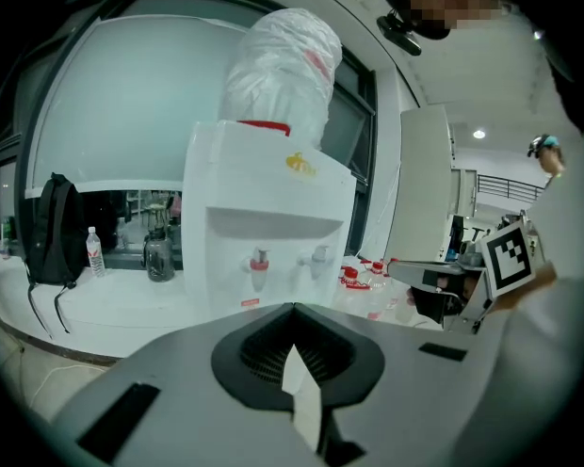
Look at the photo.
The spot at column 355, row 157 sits 129.5 centimetres from the camera.
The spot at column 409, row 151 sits 90.3 centimetres from the camera.
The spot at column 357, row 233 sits 134.7 centimetres from the camera.
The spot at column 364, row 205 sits 128.1 centimetres from the camera.
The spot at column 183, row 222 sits 14.4 centimetres from the camera.
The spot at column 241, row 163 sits 15.3 centimetres from the camera.
